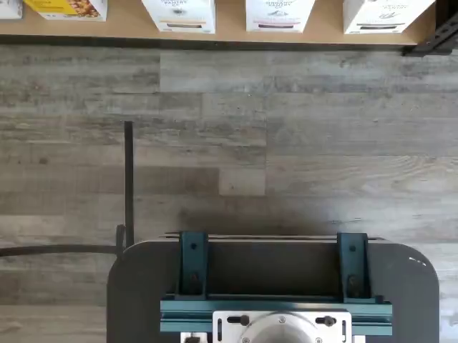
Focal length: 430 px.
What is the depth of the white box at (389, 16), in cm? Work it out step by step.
Real size ≈ 14.1 cm
Opposite edges: (343, 16), (417, 16)
Apparent size = 417 - 343 = 74 px
Distance from the camera = focal length · real size / apparent size = 430 · 14.1 / 74 = 81.9 cm
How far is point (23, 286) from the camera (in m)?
1.009
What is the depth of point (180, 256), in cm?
63.3
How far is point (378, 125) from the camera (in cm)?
98.4
